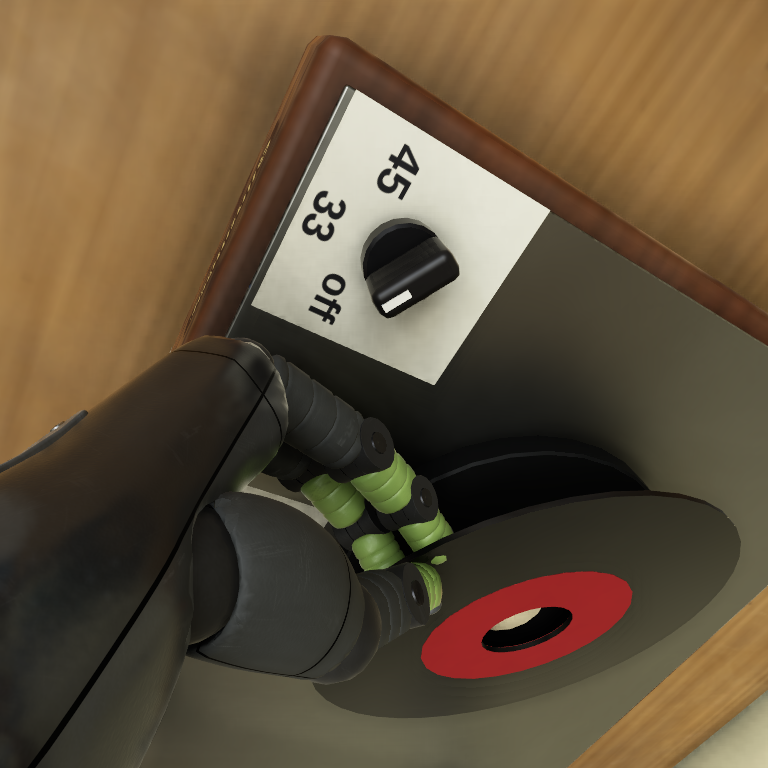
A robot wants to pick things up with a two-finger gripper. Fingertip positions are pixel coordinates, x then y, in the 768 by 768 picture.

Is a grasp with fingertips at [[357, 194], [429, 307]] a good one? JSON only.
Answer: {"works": true}

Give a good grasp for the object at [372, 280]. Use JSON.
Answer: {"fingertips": [[361, 195], [428, 303]]}

